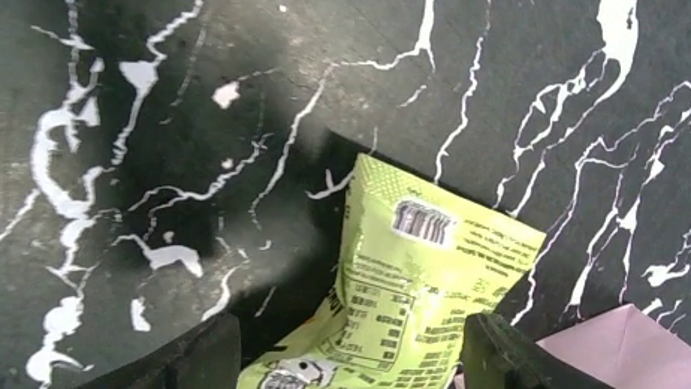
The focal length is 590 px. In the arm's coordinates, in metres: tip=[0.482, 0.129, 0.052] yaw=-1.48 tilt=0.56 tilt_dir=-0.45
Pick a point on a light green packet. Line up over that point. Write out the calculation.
Light green packet: at (386, 304)
Going straight down, the gripper lands at: (333, 291)
Offset right in the picture ~ 0.016 m
Offset up in the picture ~ -0.005 m
Picture right, in the arm's axes = (cos(yaw), sin(yaw)) = (cos(-1.48), sin(-1.48)) = (0.091, -0.996)
Picture up, in the arm's axes = (-sin(yaw), cos(yaw)) = (0.996, 0.091)
Move = offset right * picture right + offset up * picture up = 0.016 * (0.091, -0.996) + (-0.005) * (0.996, 0.091) = (-0.004, -0.016) m
Target = tip + move = (0.482, 0.129) + (-0.004, -0.016) = (0.478, 0.113) m
Length of the move = sqrt((-0.004)**2 + (-0.016)**2) = 0.016 m
Lined up already (within 0.02 m)? 0.016 < 0.02, so yes
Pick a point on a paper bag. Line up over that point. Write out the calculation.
Paper bag: at (660, 374)
Going straight down, the gripper lands at: (333, 291)
Offset right in the picture ~ 0.111 m
Offset up in the picture ~ -0.041 m
Picture right, in the arm's axes = (cos(yaw), sin(yaw)) = (cos(-1.48), sin(-1.48)) = (0.091, -0.996)
Picture up, in the arm's axes = (-sin(yaw), cos(yaw)) = (0.996, 0.091)
Move = offset right * picture right + offset up * picture up = 0.111 * (0.091, -0.996) + (-0.041) * (0.996, 0.091) = (-0.031, -0.114) m
Target = tip + move = (0.482, 0.129) + (-0.031, -0.114) = (0.451, 0.015) m
Length of the move = sqrt((-0.031)**2 + (-0.114)**2) = 0.118 m
Lined up already (within 0.02 m)? 0.118 >= 0.02, so no
